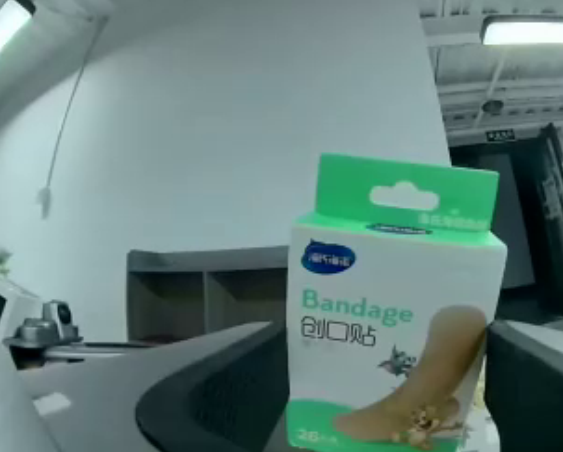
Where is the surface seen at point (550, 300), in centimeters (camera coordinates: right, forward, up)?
(303.2, 226.3, -103.3)

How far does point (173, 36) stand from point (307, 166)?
3.395 ft

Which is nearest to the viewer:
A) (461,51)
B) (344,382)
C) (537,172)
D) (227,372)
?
(227,372)

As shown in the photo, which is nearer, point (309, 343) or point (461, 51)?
point (309, 343)

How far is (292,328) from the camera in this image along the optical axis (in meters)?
0.111

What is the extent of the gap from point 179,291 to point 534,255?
3591 mm

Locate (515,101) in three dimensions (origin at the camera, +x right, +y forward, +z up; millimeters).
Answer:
(2388, 2048, 1313)

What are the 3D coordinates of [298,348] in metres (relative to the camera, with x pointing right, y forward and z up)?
(0.005, 0.111, -0.049)

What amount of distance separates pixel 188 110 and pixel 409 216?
3.656 ft

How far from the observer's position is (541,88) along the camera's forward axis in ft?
5.158

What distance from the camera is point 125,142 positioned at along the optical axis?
117.5cm

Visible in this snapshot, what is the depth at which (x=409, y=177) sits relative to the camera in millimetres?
96

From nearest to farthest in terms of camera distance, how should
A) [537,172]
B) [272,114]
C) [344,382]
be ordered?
[344,382] → [272,114] → [537,172]

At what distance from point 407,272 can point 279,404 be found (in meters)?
0.080

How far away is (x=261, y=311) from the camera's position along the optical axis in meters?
0.798

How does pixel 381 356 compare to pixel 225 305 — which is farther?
pixel 225 305

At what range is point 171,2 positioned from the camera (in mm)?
1324

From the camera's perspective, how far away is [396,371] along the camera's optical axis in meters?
0.101

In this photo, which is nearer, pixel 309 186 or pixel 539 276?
pixel 309 186

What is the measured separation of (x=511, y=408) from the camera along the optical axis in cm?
7.0

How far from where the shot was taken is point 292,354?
0.113 metres

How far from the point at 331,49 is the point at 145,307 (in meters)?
1.022
